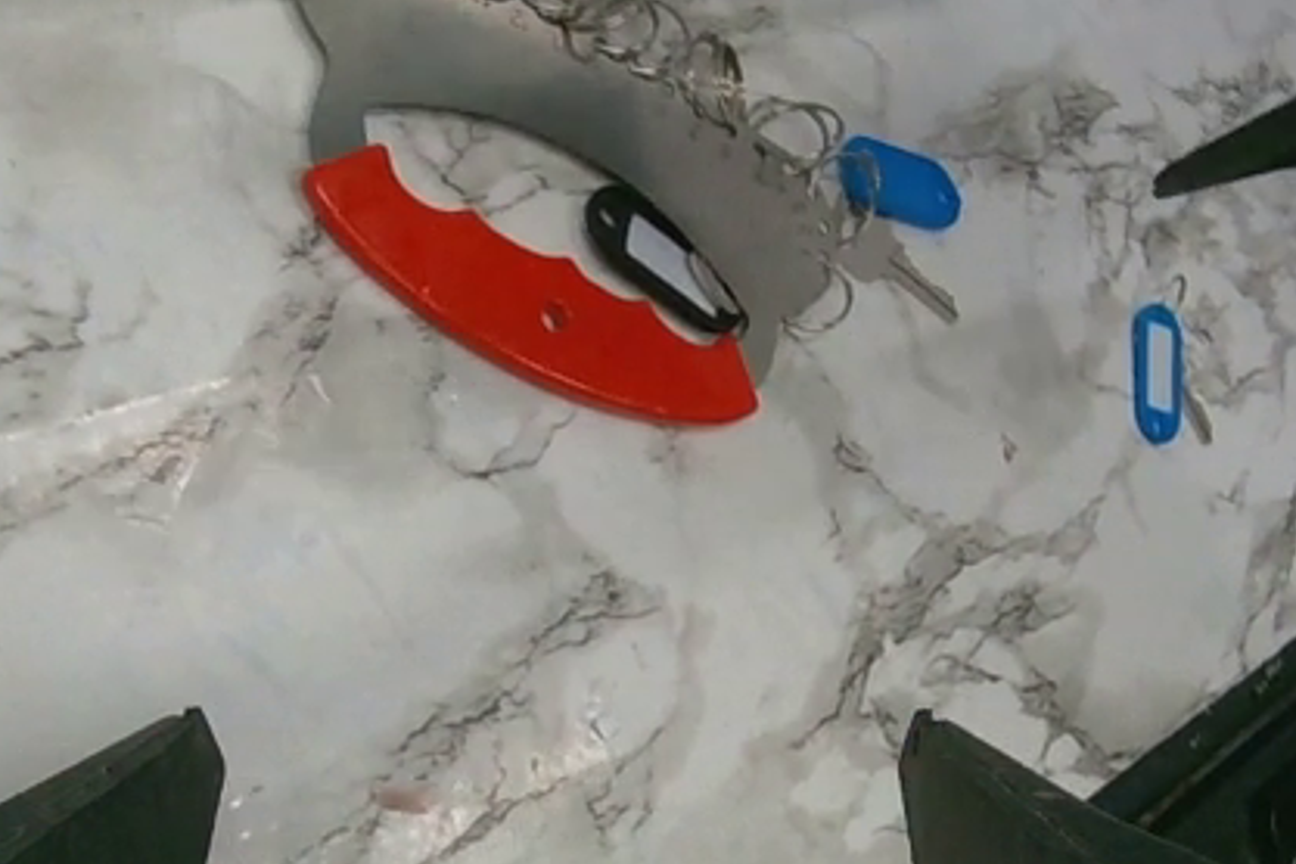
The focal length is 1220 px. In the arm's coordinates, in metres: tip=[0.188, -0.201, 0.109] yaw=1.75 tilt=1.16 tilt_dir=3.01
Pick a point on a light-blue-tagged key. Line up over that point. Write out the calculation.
Light-blue-tagged key: pixel (1157, 374)
Going straight down, the gripper lands at: (280, 776)
Offset right in the image: about 0.299 m
Offset up in the image: about 0.141 m
Image right, in the arm's axes = (cos(yaw), sin(yaw)) = (cos(1.75), sin(1.75)) = (-0.178, 0.984)
Image up, in the arm's axes = (-sin(yaw), cos(yaw)) = (-0.984, -0.178)
Move = offset right * image right + offset up * image up = 0.299 * (-0.178, 0.984) + 0.141 * (-0.984, -0.178) = (-0.192, 0.269) m
Goal = tip + move = (0.188, -0.201) + (-0.192, 0.269) = (-0.004, 0.068) m
Length of the move = sqrt((-0.192)^2 + 0.269^2) = 0.330 m
Lined up before moving (within 0.02 m)? 0.330 >= 0.02, so no
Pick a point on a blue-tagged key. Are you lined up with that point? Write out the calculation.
Blue-tagged key: pixel (896, 181)
Going straight down, the gripper lands at: (280, 776)
Offset right in the image: about 0.167 m
Offset up in the image: about 0.169 m
Image right, in the arm's axes = (cos(yaw), sin(yaw)) = (cos(1.75), sin(1.75)) = (-0.178, 0.984)
Image up, in the arm's axes = (-sin(yaw), cos(yaw)) = (-0.984, -0.178)
Move = offset right * image right + offset up * image up = 0.167 * (-0.178, 0.984) + 0.169 * (-0.984, -0.178) = (-0.196, 0.134) m
Goal = tip + move = (0.188, -0.201) + (-0.196, 0.134) = (-0.008, -0.067) m
Length of the move = sqrt((-0.196)^2 + 0.134^2) = 0.237 m
Lined up (within 0.02 m)? 0.237 >= 0.02, so no
